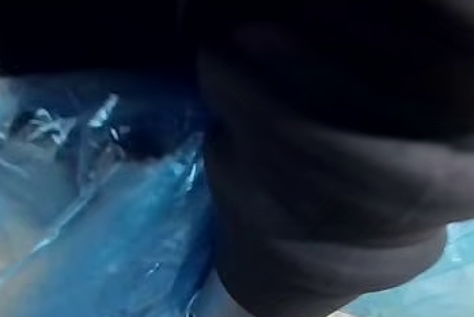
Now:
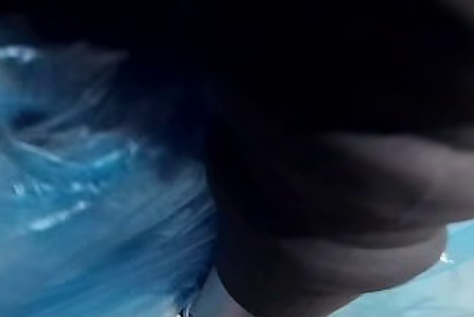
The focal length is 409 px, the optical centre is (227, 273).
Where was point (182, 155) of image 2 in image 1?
moved
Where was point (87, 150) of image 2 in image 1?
moved
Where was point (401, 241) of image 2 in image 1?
on the gripper
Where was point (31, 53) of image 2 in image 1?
moved
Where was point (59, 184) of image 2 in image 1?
moved
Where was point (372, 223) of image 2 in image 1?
on the gripper
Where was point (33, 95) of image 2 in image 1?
moved
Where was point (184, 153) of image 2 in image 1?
moved
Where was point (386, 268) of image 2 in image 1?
on the gripper
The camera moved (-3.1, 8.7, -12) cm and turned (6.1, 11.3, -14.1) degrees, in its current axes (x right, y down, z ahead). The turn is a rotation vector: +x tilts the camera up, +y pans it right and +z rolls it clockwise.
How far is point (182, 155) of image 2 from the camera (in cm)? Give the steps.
Same point in image 1: it moved, so can't triangulate
Estimated depth: about 8.3 cm
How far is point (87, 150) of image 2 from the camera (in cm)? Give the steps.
Same point in image 1: it moved, so can't triangulate
Estimated depth: about 7.9 cm
